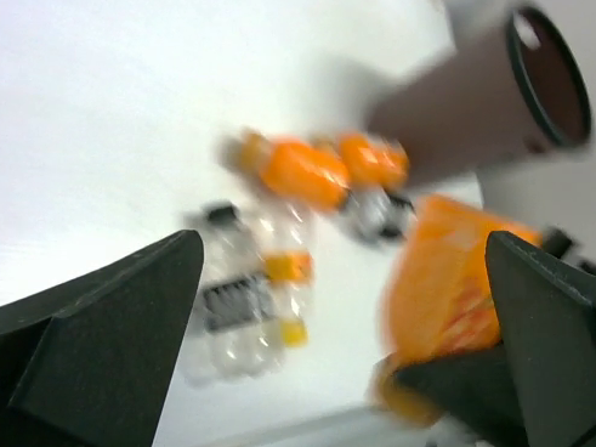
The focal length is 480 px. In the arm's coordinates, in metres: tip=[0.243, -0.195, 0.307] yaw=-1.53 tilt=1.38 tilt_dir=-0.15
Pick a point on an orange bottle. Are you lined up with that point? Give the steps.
Orange bottle: at (298, 170)
Going straight down, the gripper lands at: (69, 333)
Gap right in the picture ≈ 0.160 m
Gap up in the picture ≈ 0.169 m
Picture right, in the arm's axes = (cos(yaw), sin(yaw)) = (cos(-1.53), sin(-1.53)) = (0.041, -0.999)
Picture up, in the arm's axes = (-sin(yaw), cos(yaw)) = (0.999, 0.041)
Move = gap right * picture right + gap up * picture up = 0.160 * (0.041, -0.999) + 0.169 * (0.999, 0.041) = (0.175, -0.153) m
New position = tip + move = (0.243, -0.195) + (0.175, -0.153) = (0.418, -0.348) m
Length of the move = sqrt(0.175^2 + (-0.153)^2) = 0.232 m
Lined up (within 0.02 m)? 0.232 >= 0.02, so no
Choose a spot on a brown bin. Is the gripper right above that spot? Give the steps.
Brown bin: at (507, 97)
Going straight down, the gripper lands at: (69, 333)
Gap right in the picture ≈ 0.312 m
Gap up in the picture ≈ 0.247 m
Picture right, in the arm's axes = (cos(yaw), sin(yaw)) = (cos(-1.53), sin(-1.53)) = (0.041, -0.999)
Picture up, in the arm's axes = (-sin(yaw), cos(yaw)) = (0.999, 0.041)
Move = gap right * picture right + gap up * picture up = 0.312 * (0.041, -0.999) + 0.247 * (0.999, 0.041) = (0.260, -0.302) m
New position = tip + move = (0.243, -0.195) + (0.260, -0.302) = (0.503, -0.497) m
Length of the move = sqrt(0.260^2 + (-0.302)^2) = 0.399 m
Lined up (within 0.02 m)? 0.399 >= 0.02, so no
